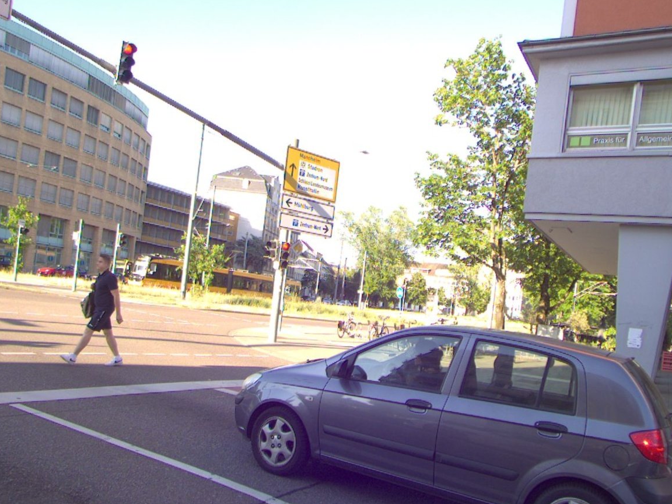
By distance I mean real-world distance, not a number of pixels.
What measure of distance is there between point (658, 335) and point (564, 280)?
74.7 ft

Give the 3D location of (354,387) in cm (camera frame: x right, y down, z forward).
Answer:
(15, 106, 460)

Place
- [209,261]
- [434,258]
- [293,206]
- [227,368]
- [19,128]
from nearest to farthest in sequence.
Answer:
[227,368], [293,206], [434,258], [209,261], [19,128]

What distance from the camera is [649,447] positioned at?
355cm

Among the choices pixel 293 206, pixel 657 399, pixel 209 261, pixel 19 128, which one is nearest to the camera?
pixel 657 399

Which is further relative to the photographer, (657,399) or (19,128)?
(19,128)

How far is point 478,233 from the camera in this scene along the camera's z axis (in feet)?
83.8

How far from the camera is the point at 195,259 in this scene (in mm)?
43092

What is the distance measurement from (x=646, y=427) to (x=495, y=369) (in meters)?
1.55

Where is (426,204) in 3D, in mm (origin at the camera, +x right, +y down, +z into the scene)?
(4342, -2150, 27830)

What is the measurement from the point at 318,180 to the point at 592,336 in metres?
30.4

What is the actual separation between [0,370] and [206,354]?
5.59 m

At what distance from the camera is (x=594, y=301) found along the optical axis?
7070 centimetres

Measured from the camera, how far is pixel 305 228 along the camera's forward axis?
18419 millimetres

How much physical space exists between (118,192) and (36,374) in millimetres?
78208

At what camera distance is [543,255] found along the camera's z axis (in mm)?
37415

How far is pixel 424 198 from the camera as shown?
1164 inches

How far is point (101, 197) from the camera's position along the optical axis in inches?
3012

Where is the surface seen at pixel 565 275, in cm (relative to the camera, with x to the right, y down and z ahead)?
(1401, 138, 3517)

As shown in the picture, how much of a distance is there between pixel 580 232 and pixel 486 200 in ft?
39.6

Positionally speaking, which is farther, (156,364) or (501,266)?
(501,266)

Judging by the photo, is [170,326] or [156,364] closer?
[156,364]

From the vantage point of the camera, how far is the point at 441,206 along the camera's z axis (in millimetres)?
29119
